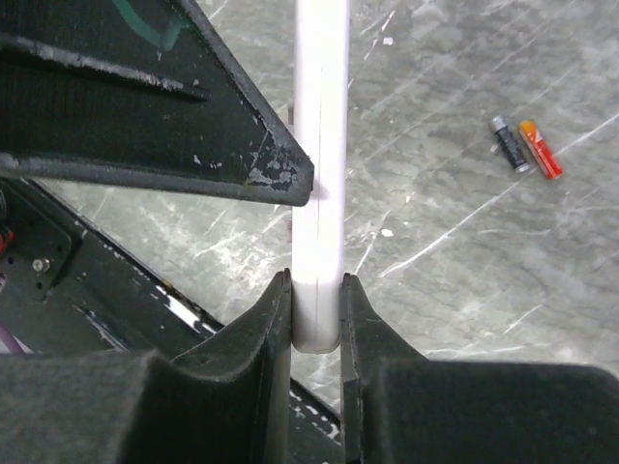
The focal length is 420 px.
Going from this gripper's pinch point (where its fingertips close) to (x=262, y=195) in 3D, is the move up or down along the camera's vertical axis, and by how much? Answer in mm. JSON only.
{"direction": "up", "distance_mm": 27}

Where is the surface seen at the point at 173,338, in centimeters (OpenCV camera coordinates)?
(-11.3, 8.9, 35.8)

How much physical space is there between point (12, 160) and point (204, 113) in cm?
3.9

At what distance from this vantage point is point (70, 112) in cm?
8.7

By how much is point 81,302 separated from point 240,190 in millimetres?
342

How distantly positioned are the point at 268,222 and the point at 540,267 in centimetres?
20.0

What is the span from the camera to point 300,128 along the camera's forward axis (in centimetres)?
12.6

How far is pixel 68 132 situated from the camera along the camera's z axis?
0.286 ft

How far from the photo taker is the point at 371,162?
30.9cm

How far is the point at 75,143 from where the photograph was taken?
0.088 meters

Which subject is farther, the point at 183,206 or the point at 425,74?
the point at 183,206

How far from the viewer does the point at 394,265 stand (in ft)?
0.994

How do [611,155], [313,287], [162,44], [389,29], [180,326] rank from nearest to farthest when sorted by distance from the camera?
[162,44] → [313,287] → [611,155] → [389,29] → [180,326]

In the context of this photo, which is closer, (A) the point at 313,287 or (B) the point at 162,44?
(B) the point at 162,44

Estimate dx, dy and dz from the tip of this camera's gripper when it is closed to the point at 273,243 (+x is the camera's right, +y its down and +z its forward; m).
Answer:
(-0.032, -0.009, 0.183)

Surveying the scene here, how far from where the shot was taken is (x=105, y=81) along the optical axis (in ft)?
0.293

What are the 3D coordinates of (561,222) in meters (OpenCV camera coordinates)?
(0.169, -0.006, 0.269)

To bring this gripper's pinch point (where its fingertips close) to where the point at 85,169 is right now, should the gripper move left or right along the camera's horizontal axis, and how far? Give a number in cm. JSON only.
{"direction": "left", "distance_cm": 4.9}

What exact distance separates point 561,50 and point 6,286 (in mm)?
503

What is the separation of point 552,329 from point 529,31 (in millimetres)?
204

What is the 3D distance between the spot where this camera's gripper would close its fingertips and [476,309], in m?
0.180

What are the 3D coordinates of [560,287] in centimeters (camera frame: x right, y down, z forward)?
(16.8, 3.7, 26.9)

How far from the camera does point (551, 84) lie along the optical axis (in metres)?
0.272

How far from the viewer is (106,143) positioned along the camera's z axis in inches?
3.59

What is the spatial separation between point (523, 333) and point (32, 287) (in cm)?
41.3

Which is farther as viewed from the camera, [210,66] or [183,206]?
[183,206]

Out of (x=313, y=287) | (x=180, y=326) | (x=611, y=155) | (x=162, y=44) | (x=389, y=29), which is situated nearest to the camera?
(x=162, y=44)
